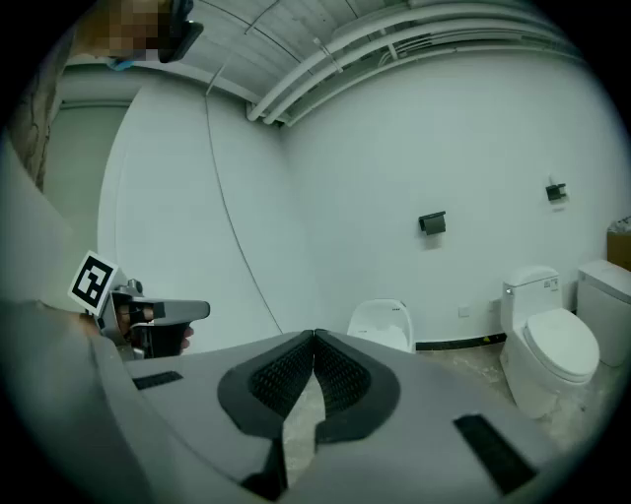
What is the distance between the camera and pixel column 175, row 249?
A: 8.8 cm B: 17.2 cm C: 33.6 cm D: 65.9 cm
D

how far is it pixel column 210, row 198 to pixel column 426, row 187
A: 101.4 cm B: 227.2 cm C: 151.8 cm D: 340.2 cm
C

How far does the camera sit from pixel column 426, row 187?
A: 123.0 cm B: 87.2 cm
B

pixel column 197, row 234 further than 50 cm from cam
A: Yes B: No
A

How far does pixel column 273, row 234 lie from the point of view of this shot?
A: 56.4 cm B: 122.7 cm
B

Quick one: depth of pixel column 390, row 239?
A: 68.5 cm B: 107.9 cm C: 27.6 cm D: 43.5 cm
B

What's the distance to pixel column 210, row 198 from the camera position?
A: 86.2 cm B: 47.4 cm C: 14.3 cm D: 26.1 cm
A

